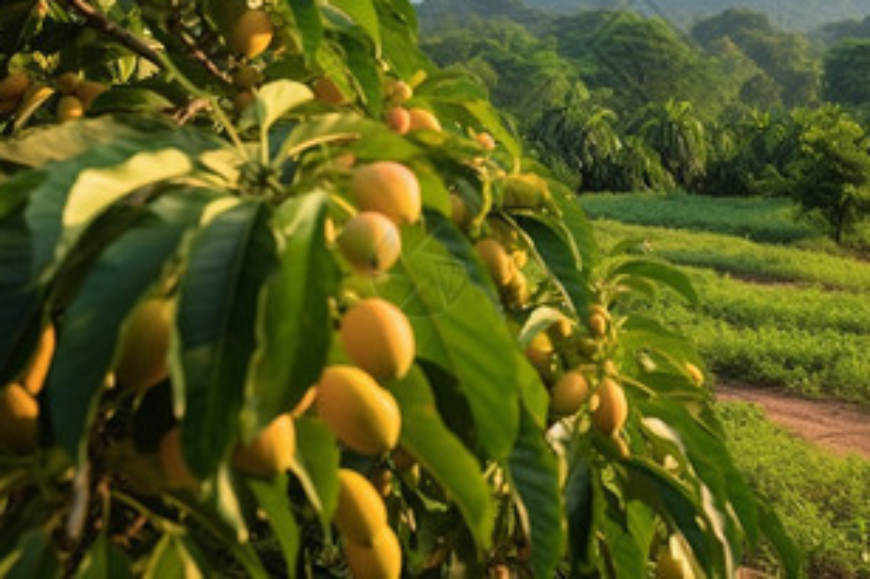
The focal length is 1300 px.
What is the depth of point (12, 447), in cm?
93.1
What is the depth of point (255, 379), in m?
0.84
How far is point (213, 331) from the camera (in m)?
0.83
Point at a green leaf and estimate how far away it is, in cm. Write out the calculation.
Position in the image: (221, 326)
Opposite edges: (199, 475), (238, 204)
Apparent size = √((238 - 199)² + (475 - 204)²) = 274 px
True size ≈ 17.6 cm
Distance from the camera = focal length × true size / apparent size = 1300 × 17.6 / 274 = 83.5 cm
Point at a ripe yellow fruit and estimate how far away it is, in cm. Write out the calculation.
Position in the image: (145, 345)
Opposite edges: (131, 391), (159, 297)
Apparent size = √((159 - 131)² + (391 - 297)²) = 98 px
True size ≈ 6.6 cm
Distance from the camera = focal length × true size / apparent size = 1300 × 6.6 / 98 = 87.6 cm
